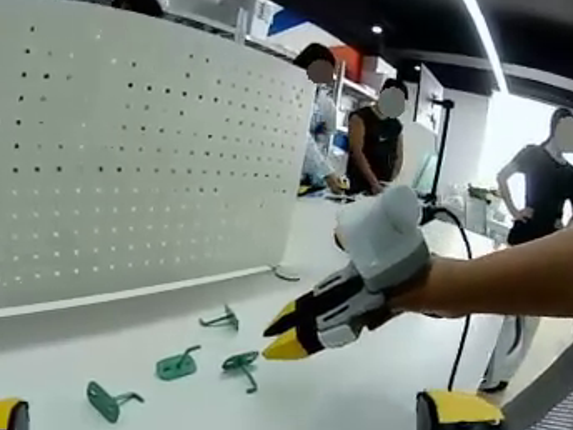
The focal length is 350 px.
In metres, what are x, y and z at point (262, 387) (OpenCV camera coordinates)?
(-0.020, 0.179, 0.337)

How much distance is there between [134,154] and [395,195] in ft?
0.998

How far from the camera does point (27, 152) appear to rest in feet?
0.966

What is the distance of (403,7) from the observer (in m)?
3.567

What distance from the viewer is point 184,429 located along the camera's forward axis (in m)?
0.253

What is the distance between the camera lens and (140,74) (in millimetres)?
371

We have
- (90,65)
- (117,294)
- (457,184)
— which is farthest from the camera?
(457,184)

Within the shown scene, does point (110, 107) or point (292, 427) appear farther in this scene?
point (110, 107)

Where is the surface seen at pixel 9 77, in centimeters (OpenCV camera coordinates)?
(-27.0, -14.9, 25.5)

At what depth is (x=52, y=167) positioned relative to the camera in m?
0.322

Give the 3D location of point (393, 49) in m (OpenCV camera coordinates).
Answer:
(1.765, -2.552, 4.898)

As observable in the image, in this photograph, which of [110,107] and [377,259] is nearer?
[377,259]

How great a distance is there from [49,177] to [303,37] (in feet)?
14.164

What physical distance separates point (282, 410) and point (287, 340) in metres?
0.072

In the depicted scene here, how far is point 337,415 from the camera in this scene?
0.314m

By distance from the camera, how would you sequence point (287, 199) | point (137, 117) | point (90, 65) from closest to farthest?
point (90, 65) → point (137, 117) → point (287, 199)

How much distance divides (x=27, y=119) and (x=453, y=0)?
13.955ft

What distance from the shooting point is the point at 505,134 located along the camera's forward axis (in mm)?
4906

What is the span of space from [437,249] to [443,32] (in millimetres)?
4155

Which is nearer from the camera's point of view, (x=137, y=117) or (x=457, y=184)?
(x=137, y=117)

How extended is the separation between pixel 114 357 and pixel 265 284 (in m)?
0.316

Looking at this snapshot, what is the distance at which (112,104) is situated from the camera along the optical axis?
0.356 m

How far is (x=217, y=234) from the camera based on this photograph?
54.1 cm
